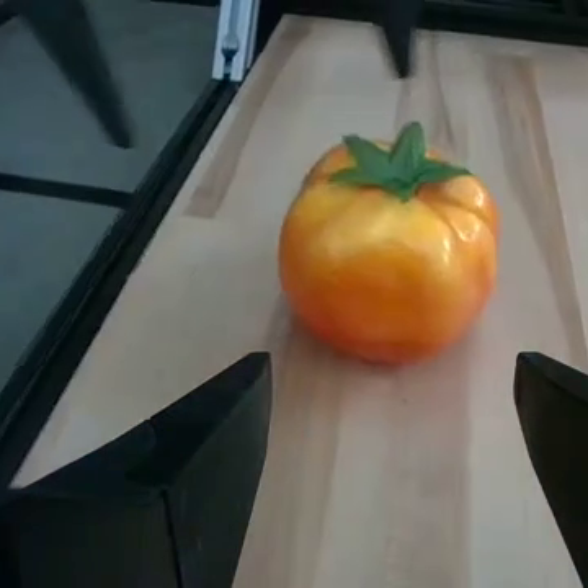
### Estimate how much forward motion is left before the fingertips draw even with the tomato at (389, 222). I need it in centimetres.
6.2 cm

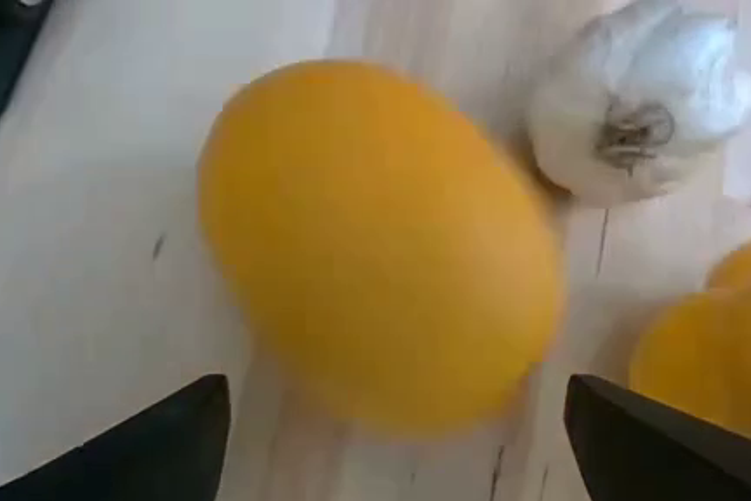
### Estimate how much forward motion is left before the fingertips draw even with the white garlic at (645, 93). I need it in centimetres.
3.7 cm

